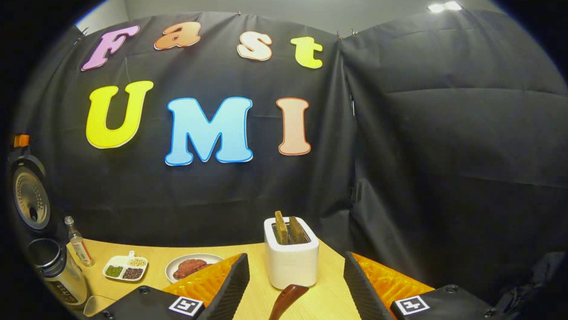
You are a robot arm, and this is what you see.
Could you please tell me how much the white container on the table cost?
Sorry, I can't tell its price from a photo.

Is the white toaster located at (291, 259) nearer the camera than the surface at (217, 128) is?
Yes

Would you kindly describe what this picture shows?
A gripper with orange and black jaws reaches toward a wooden table holding a white container, dishes of food and a bottle, with colourful letters on a black curtain behind.

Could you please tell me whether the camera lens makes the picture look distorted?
Yes, the wide-angle lens bends the scene and leaves dark, rounded corners.

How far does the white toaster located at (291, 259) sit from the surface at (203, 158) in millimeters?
552 millimeters

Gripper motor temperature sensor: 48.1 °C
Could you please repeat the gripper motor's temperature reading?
The gripper motor's temperature reading is 48.1 °C.

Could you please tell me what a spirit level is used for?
A spirit level is used to check whether a surface is perfectly horizontal or vertical.

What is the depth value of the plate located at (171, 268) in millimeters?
406 millimeters

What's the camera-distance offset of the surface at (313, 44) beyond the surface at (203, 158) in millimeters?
266 millimeters

